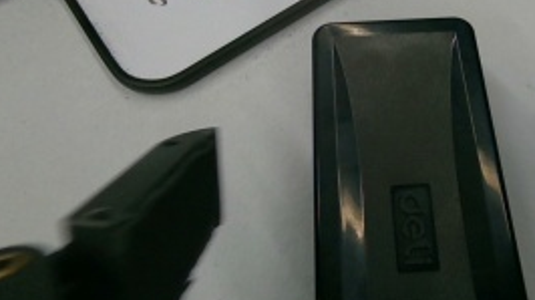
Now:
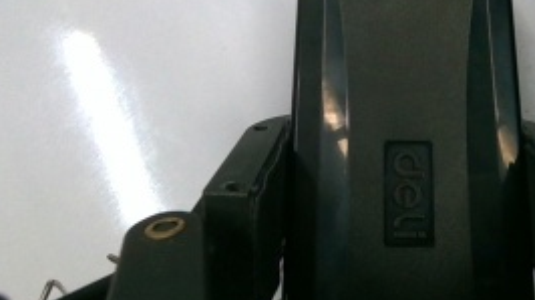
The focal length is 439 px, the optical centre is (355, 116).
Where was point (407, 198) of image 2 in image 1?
moved
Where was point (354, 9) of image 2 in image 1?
moved
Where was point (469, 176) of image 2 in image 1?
moved
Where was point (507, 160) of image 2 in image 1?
moved
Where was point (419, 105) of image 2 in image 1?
moved
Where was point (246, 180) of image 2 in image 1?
on the gripper
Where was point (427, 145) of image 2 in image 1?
moved
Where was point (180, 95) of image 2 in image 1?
out of view
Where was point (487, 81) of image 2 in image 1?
moved
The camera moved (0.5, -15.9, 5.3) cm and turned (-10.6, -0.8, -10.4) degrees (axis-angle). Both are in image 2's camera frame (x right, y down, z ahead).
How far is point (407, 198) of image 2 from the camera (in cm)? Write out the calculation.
Same point in image 1: it moved, so can't triangulate
Depth ≈ 7.9 cm
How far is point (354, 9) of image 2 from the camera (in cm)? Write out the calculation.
Same point in image 1: it moved, so can't triangulate
Depth ≈ 8.6 cm
